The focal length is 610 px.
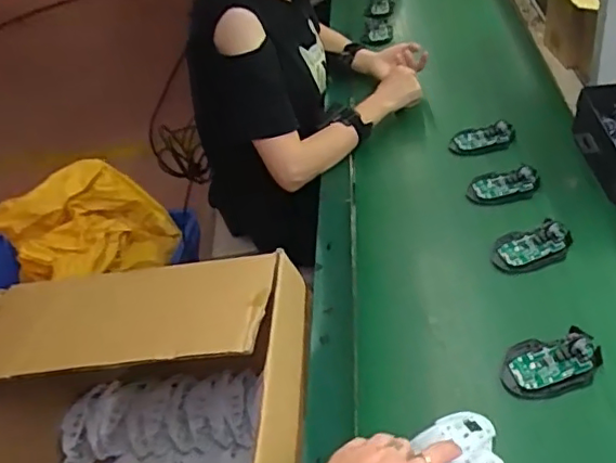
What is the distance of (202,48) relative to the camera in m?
1.08

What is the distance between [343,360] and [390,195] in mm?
299

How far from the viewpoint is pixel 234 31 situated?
886 mm

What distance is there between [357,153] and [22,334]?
0.52 meters

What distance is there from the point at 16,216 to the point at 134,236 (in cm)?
24.7

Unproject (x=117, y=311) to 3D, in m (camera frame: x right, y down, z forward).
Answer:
(-0.206, 0.088, 0.741)

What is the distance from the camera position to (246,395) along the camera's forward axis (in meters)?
0.91

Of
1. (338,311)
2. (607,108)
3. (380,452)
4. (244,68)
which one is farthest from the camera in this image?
(244,68)

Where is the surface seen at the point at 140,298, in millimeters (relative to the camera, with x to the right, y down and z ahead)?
(-187, 76, 757)

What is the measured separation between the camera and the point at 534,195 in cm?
86.5

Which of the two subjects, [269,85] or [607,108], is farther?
[269,85]

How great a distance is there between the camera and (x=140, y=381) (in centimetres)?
98.0

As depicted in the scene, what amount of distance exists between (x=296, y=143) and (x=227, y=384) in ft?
1.21

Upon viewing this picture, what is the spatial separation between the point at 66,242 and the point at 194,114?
441 mm

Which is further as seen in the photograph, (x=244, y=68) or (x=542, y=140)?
(x=244, y=68)

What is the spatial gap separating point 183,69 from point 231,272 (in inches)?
20.39

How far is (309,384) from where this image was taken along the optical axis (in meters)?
0.72

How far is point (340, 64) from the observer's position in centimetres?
119.7

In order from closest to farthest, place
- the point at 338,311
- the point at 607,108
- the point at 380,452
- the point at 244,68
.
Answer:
the point at 380,452, the point at 338,311, the point at 607,108, the point at 244,68

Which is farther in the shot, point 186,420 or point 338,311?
point 186,420

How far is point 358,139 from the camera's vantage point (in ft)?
3.29

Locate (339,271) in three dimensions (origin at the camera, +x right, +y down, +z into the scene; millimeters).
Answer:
(46, 53, 837)

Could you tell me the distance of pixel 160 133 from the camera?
1.30 m
